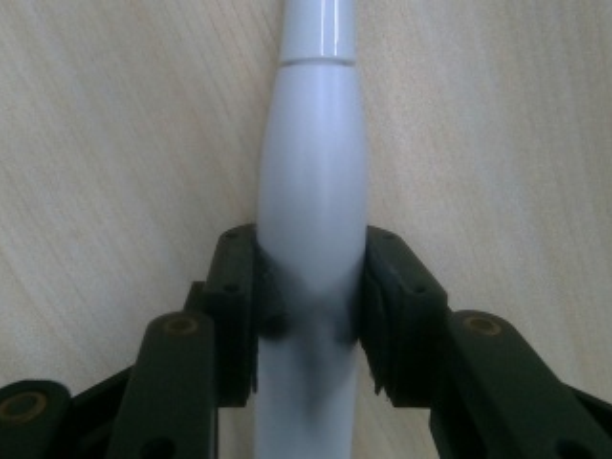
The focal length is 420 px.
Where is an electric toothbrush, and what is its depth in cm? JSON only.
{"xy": [312, 192], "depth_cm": 7.8}
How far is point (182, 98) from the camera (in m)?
0.099
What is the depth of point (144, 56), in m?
0.096
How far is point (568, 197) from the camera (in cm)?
10.6
